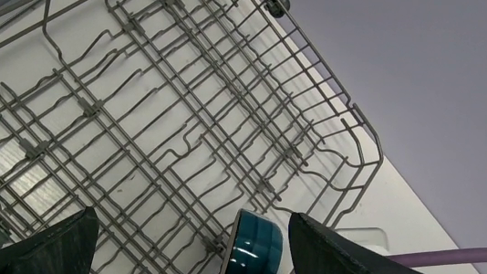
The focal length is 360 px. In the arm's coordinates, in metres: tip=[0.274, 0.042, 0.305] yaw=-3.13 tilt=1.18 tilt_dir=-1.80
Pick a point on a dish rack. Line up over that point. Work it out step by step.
Dish rack: at (141, 90)
Going straight down, the gripper lands at: (67, 243)
Error right in the picture ~ 0.071 m
Error up in the picture ~ 0.200 m
Picture right, in the arm's axes = (cos(yaw), sin(yaw)) = (cos(-3.13), sin(-3.13)) = (-1.000, -0.012)
Picture up, in the arm's axes = (-sin(yaw), cos(yaw)) = (0.012, -1.000)
Move = error right * picture right + error up * picture up = 0.071 * (-1.000, -0.012) + 0.200 * (0.012, -1.000) = (-0.069, -0.201) m
Goal = tip + move = (0.274, 0.042) + (-0.069, -0.201) = (0.205, -0.159) m
Length of the move = sqrt((-0.069)**2 + (-0.201)**2) = 0.213 m
Lined up before the move (within 0.02 m)? 0.213 >= 0.02, so no
